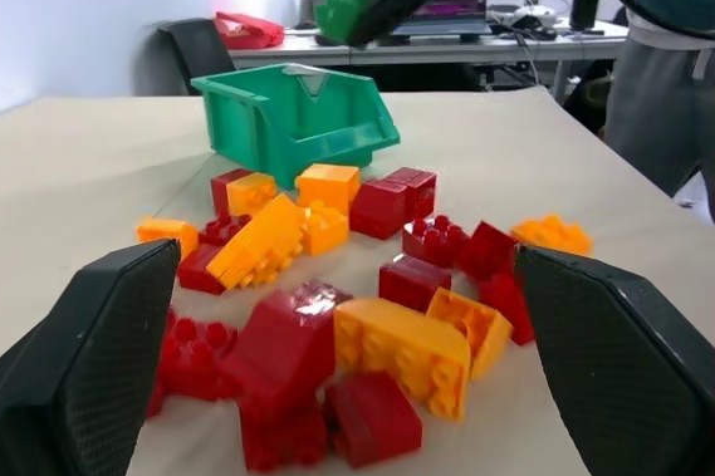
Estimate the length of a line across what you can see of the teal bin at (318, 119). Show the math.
True span: about 18.0 cm
Opposite edges: (210, 138), (386, 108)
Span in pixels = sqrt((386 - 210)^2 + (138 - 108)^2) = 179 px
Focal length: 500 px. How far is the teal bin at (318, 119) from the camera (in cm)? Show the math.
Depth = focal length * true span / span in pixels = 500 * 18.0 / 179 = 50.3 cm
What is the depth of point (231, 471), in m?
0.19
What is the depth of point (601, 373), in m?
0.07
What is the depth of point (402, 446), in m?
0.19
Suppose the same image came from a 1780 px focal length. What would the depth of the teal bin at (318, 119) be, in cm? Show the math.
Depth = focal length * true span / span in pixels = 1780 * 18.0 / 179 = 179.0 cm
